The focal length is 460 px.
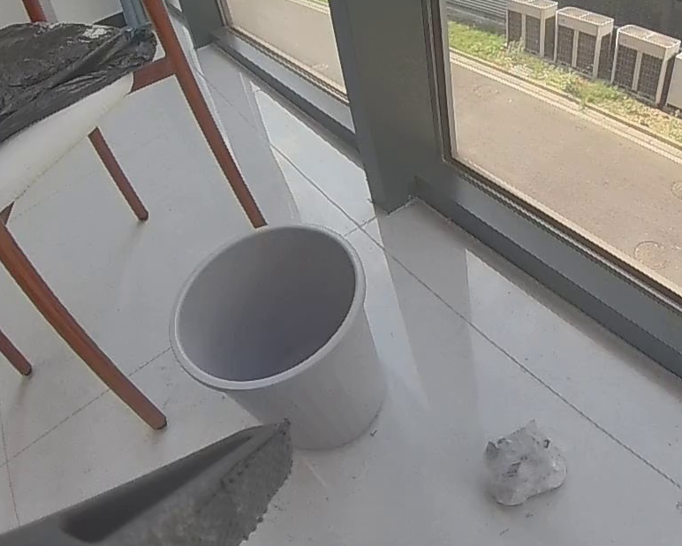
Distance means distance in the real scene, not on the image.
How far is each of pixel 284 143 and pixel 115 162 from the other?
41.2 centimetres

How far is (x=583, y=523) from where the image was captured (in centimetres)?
47.6

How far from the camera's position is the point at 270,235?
24.02 inches

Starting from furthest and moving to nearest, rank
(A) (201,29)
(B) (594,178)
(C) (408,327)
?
(A) (201,29) > (C) (408,327) > (B) (594,178)

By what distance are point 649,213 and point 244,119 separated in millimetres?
1142

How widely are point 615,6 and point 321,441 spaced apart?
26.29 inches

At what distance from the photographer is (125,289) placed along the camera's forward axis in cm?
97.3

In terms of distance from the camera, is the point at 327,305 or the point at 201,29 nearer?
the point at 327,305

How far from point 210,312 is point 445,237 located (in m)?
0.444

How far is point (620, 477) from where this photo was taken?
49.1cm

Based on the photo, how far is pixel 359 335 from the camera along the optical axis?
0.515 m

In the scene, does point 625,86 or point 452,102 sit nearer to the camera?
point 625,86

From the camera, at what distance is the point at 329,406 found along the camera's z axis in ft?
1.770

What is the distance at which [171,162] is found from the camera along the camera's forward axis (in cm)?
126.8

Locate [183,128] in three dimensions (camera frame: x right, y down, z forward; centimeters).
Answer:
(-49.4, -41.6, 139.4)

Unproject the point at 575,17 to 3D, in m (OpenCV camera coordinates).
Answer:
(0.285, -0.332, 0.478)

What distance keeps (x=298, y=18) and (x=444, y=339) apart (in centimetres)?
102.3

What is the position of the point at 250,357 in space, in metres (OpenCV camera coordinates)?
(-0.130, 0.119, 0.680)

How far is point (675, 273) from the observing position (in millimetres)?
549

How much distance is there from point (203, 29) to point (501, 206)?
5.464ft

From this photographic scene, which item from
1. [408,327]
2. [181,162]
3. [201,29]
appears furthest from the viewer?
[201,29]

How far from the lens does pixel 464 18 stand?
2.157 feet

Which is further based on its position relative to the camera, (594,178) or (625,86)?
(594,178)
